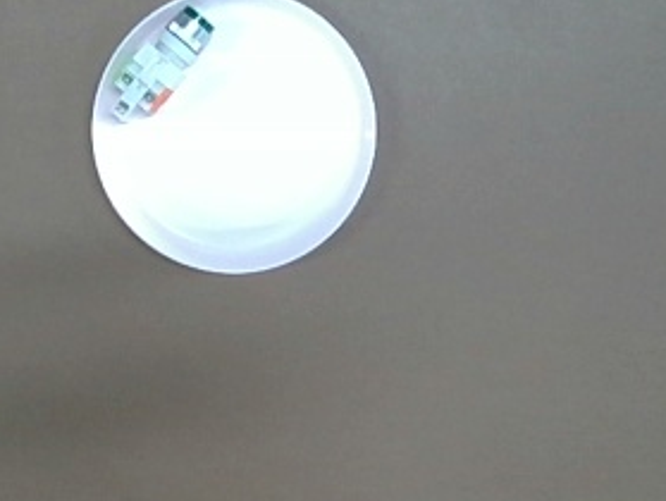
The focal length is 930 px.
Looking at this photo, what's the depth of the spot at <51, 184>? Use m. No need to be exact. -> 0.61 meters
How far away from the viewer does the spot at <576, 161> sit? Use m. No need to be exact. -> 0.63 meters
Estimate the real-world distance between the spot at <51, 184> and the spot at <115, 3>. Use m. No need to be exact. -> 0.13 meters
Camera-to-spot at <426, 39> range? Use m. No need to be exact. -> 0.61 meters
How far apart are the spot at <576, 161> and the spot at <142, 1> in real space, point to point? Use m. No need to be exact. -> 0.31 meters
